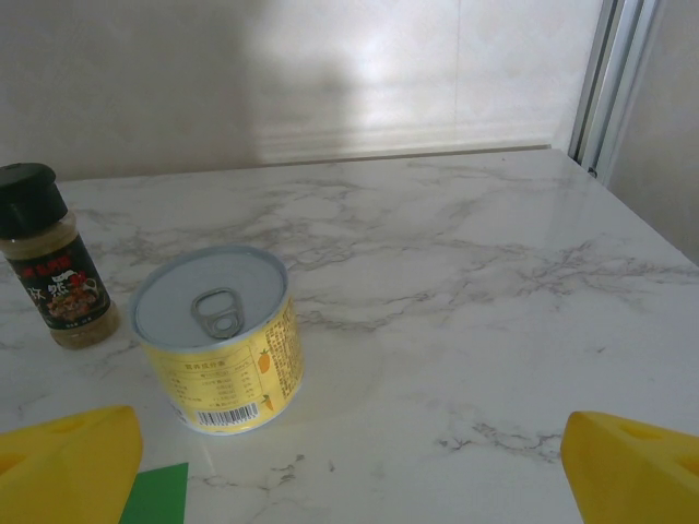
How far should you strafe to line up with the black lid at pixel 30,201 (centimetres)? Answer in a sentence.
Lining my fingers up with the black lid at pixel 30,201 takes a sideways move of 16.2 centimetres left.
